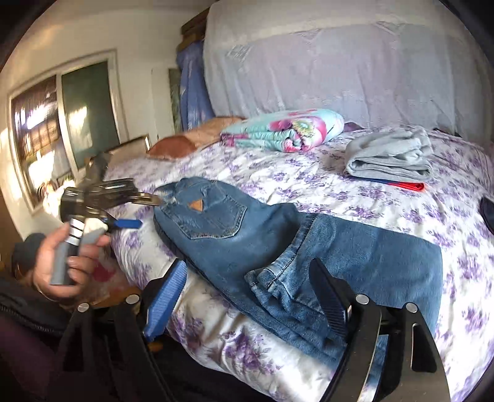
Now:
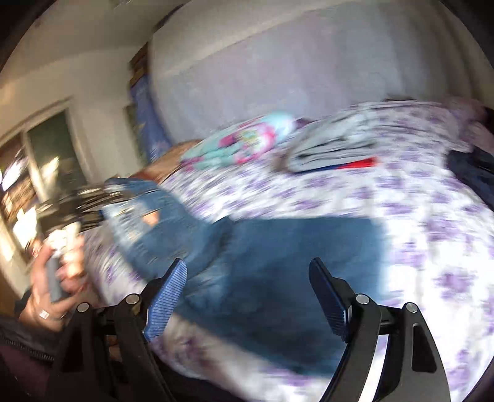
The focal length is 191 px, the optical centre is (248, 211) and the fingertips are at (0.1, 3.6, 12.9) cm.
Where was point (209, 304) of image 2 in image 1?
[282, 301]
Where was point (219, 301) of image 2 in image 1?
[288, 299]
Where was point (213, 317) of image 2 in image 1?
[278, 316]
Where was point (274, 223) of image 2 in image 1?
[352, 225]
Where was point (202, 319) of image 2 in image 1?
[263, 316]
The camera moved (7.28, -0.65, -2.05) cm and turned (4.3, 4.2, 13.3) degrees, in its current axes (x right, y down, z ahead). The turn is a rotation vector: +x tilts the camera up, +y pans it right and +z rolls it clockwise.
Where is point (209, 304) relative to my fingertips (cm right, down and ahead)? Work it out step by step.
Match in image 1: (282, 301)
Lens distortion: too large to triangulate
Estimated depth ≈ 17.7 cm
Right of the camera ≈ -4.0 cm
Down from the camera ≈ 9.6 cm
Offset = (right, down, depth) - fingertips = (-4.0, 9.6, 17.7) - (0.1, 3.6, 12.9) = (-4.1, 6.0, 4.8) cm
Between the fingers? no
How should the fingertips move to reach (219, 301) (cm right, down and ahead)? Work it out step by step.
Match in image 1: (288, 299)
Lens distortion: too large to triangulate
Estimated depth ≈ 17.8 cm
Right of the camera ≈ -3.0 cm
Down from the camera ≈ 9.3 cm
Offset = (right, down, depth) - fingertips = (-3.0, 9.3, 17.8) - (0.1, 3.6, 12.9) = (-3.1, 5.7, 4.9) cm
Between the fingers? no
